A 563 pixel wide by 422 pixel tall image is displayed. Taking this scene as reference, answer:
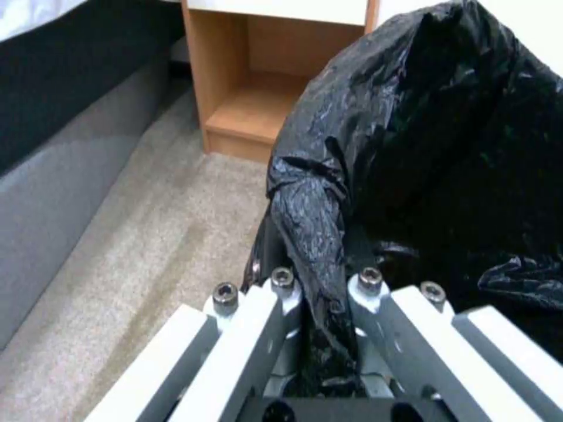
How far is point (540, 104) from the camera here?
6.46 inches

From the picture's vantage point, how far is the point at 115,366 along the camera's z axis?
434 mm

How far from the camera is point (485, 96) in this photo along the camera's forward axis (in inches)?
6.57

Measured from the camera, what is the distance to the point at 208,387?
6.5 cm

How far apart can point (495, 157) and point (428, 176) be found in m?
0.042

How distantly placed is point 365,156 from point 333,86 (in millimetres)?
28

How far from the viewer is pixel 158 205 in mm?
646

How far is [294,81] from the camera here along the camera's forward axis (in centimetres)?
88.2

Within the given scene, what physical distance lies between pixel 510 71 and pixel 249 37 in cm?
85.0

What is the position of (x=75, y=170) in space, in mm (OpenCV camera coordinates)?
(-403, -57, 557)

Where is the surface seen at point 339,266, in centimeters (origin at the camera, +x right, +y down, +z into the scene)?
(2.0, 1.5, 9.9)

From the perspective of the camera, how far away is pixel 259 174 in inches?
28.06

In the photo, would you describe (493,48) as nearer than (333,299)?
No

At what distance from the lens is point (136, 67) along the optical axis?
636 mm

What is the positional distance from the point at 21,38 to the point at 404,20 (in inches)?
19.69

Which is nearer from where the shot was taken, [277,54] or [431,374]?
[431,374]

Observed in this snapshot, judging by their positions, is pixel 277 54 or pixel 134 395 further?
pixel 277 54
